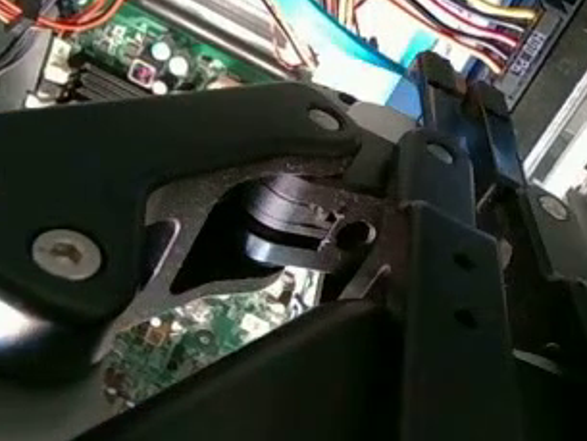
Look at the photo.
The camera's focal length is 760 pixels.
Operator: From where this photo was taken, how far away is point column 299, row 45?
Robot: 32.4 centimeters
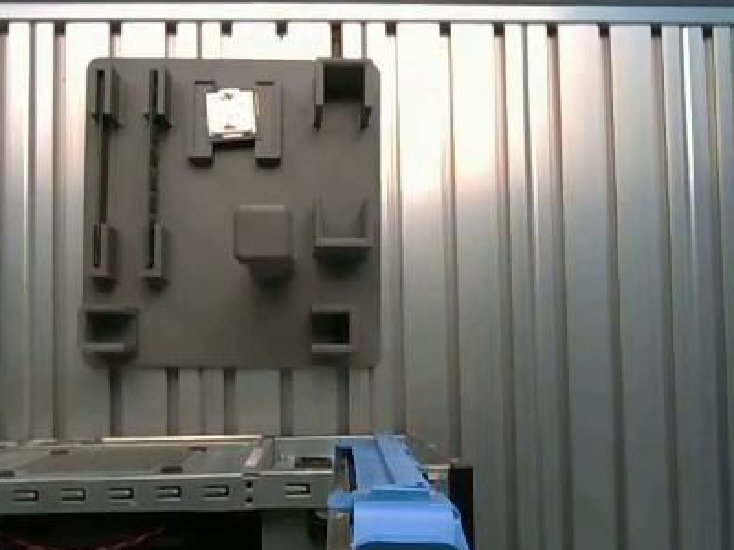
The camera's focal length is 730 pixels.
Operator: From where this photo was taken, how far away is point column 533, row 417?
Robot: 52.0 centimeters
